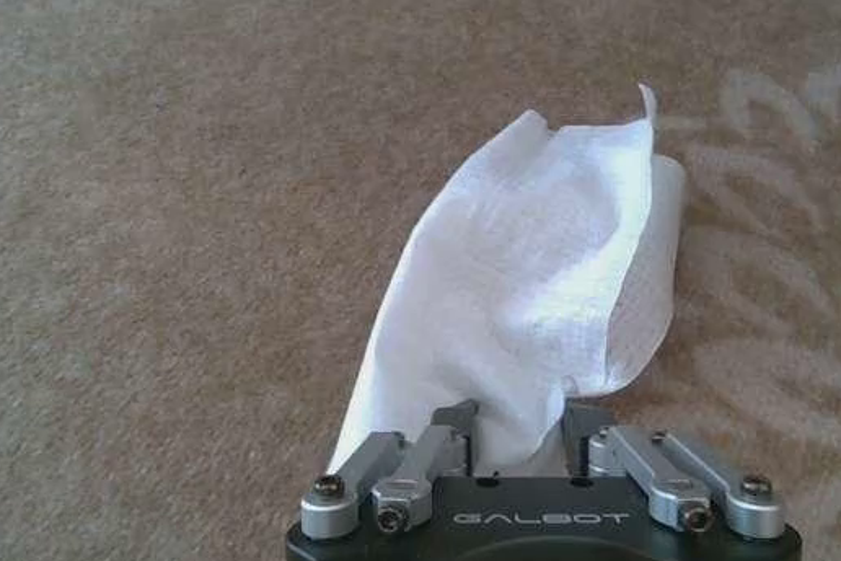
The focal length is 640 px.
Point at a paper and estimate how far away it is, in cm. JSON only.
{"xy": [528, 271], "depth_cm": 23.7}
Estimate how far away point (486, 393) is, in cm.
21.5
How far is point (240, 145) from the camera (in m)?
0.300
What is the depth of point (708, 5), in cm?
33.4
